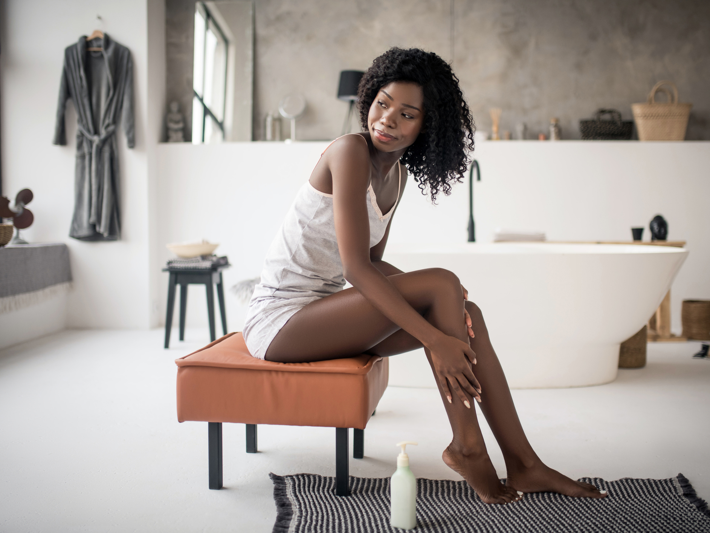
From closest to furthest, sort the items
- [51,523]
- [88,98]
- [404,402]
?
[51,523], [404,402], [88,98]

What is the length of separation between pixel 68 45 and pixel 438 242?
2826 millimetres

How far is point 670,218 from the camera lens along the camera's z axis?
410cm

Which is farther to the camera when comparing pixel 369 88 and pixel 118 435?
pixel 118 435

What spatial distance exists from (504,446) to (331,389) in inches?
18.1

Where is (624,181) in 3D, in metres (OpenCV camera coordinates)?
(1.90, -0.60, 4.08)

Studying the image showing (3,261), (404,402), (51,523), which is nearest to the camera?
(51,523)

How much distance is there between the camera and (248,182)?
428cm

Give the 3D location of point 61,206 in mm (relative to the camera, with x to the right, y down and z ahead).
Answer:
(-2019, -414, 4072)

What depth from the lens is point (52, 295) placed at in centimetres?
387

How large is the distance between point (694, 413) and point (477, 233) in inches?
85.5

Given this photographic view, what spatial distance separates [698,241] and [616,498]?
3286mm

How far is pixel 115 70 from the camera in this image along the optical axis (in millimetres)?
3998

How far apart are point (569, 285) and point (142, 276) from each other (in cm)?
290

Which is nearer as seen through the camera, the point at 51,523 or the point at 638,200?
the point at 51,523

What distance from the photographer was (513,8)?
433 centimetres

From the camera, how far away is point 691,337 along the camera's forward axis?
3748 mm

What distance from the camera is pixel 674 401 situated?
7.87ft

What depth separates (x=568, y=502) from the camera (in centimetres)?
141

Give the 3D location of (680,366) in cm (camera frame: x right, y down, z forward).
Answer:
(171, 52, 303)

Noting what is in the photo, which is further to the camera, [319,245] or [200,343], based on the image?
[200,343]

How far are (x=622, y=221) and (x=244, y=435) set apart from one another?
3.23 m

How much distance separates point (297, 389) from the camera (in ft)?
4.64
